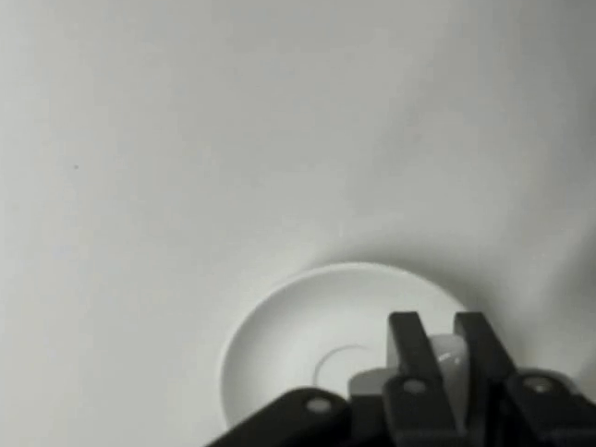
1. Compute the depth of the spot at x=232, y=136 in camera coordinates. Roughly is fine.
About 11 inches.
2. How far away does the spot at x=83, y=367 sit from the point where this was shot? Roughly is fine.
About 12 inches.
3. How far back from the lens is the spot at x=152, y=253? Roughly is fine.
About 12 inches.
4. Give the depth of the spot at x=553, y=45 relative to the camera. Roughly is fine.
About 10 inches.
